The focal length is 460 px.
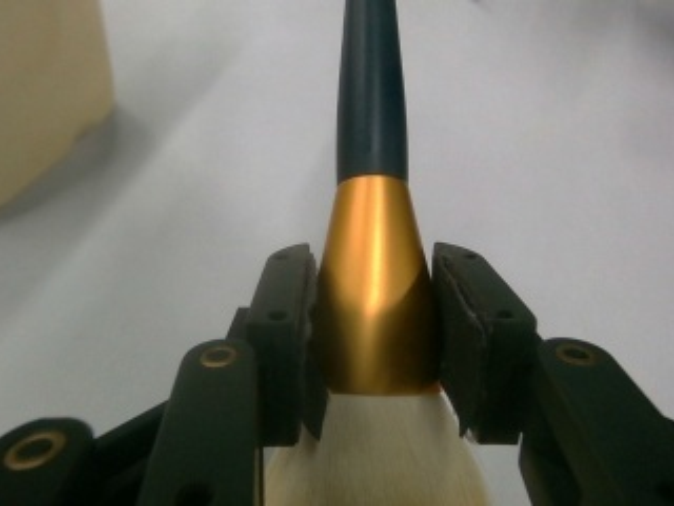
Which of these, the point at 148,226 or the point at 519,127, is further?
the point at 519,127

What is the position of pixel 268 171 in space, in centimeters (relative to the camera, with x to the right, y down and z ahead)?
(-2.9, -3.4, 19.2)

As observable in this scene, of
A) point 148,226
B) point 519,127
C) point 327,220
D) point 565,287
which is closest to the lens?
point 148,226

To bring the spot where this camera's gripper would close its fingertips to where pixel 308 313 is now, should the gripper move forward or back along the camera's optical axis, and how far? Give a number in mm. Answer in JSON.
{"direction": "back", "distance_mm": 31}

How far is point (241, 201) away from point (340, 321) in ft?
0.366

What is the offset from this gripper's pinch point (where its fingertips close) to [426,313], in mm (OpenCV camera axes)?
(9, 4, -27)

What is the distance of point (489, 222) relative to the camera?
21.6 cm

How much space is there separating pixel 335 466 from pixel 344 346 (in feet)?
0.066

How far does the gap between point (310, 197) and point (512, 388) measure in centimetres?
13.4

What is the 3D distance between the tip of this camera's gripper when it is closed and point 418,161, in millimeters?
121

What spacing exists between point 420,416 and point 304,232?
4.56 inches

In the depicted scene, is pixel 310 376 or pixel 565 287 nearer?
pixel 310 376

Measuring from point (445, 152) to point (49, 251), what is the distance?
175 millimetres

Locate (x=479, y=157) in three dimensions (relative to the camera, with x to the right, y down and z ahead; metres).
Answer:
(0.072, -0.048, 0.232)

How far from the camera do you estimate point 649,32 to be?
1.089ft

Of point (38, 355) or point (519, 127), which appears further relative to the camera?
point (519, 127)

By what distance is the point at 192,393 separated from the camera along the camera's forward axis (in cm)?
6.0

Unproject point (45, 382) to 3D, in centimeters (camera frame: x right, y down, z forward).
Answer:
(-9.0, 4.0, 13.8)

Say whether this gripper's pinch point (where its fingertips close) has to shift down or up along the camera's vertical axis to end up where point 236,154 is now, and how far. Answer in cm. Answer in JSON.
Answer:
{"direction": "up", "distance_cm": 4.9}

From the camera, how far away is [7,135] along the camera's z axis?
135 millimetres

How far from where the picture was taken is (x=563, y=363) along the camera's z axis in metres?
0.067

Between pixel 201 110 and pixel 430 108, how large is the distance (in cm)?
11.5

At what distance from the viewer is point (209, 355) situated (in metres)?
0.069

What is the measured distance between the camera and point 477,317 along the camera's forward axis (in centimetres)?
7.4

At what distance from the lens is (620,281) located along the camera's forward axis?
0.738 ft

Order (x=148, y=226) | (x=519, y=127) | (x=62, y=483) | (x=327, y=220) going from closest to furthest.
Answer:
(x=62, y=483)
(x=148, y=226)
(x=327, y=220)
(x=519, y=127)

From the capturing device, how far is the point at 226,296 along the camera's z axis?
0.166 meters
